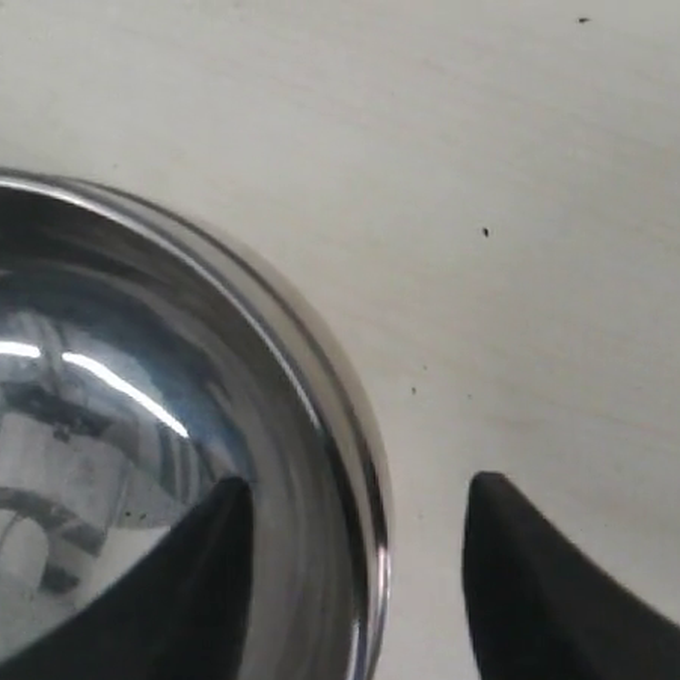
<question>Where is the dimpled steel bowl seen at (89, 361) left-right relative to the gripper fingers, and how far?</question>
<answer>Something like 6.2 cm to the left.</answer>
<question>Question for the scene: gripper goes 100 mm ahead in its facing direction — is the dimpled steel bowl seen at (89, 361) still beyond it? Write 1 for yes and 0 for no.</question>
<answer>0</answer>
